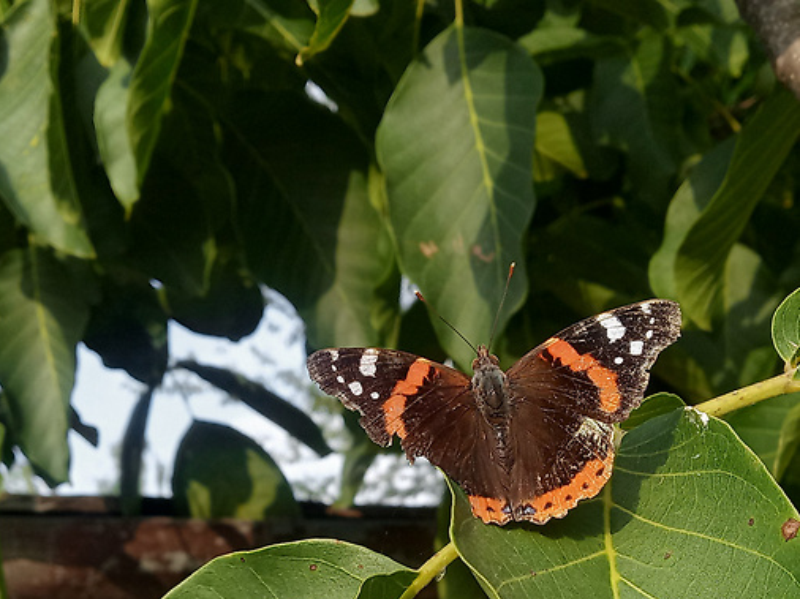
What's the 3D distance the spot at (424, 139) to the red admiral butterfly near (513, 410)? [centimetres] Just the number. 9.7
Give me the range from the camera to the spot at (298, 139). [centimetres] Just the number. 40.6
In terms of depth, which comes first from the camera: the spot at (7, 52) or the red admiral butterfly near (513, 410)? red admiral butterfly near (513, 410)
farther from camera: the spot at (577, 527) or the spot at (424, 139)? spot at (424, 139)
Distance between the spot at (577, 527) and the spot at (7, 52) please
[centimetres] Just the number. 19.0
